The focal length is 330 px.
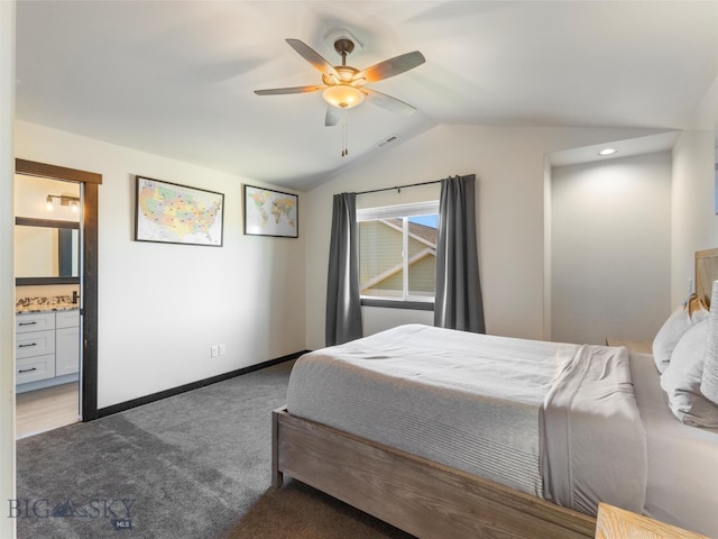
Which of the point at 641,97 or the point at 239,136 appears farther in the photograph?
the point at 239,136

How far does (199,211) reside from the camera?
337 centimetres

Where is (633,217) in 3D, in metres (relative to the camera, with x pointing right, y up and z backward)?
(2.50, 0.48, -3.01)

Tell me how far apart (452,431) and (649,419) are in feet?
2.24

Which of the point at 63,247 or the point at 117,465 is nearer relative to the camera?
the point at 117,465

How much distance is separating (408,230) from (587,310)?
78.7 inches

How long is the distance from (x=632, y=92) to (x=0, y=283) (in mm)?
2978

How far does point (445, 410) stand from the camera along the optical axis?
1384 millimetres

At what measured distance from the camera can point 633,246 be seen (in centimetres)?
300

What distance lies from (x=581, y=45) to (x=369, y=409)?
216cm

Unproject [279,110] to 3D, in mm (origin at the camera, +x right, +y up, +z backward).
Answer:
(-652, 1308, -2713)

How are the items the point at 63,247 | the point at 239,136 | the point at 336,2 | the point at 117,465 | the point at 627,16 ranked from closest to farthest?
the point at 627,16 → the point at 336,2 → the point at 117,465 → the point at 239,136 → the point at 63,247

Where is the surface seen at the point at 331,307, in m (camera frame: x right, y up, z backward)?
(-0.35, -0.48, -4.18)

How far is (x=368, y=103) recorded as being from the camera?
112 inches

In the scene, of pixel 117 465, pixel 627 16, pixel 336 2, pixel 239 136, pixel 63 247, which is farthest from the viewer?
pixel 63 247

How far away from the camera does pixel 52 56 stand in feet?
6.08

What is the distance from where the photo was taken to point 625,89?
6.77 ft

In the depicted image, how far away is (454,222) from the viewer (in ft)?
11.1

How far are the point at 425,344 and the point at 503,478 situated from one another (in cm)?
108

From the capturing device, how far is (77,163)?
8.50 feet

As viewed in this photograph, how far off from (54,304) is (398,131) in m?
4.13

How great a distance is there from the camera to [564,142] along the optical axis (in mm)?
2914

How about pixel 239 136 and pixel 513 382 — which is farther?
pixel 239 136
